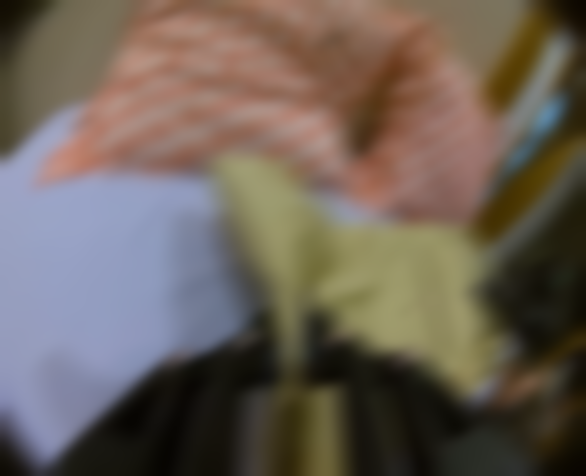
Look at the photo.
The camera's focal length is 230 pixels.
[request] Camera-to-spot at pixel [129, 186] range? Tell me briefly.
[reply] Depth: 19.4 cm.
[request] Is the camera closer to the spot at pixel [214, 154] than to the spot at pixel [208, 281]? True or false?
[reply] false
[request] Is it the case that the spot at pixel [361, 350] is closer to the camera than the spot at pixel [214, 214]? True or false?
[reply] true
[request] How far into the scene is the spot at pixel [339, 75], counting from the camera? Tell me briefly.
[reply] Roughly 28.4 cm.
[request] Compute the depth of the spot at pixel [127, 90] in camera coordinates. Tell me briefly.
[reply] Around 16.6 cm.
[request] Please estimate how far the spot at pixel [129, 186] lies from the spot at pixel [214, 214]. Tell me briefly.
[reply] Just about 10.7 cm.
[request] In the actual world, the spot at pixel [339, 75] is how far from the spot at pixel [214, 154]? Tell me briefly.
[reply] It comes to 23.8 cm.
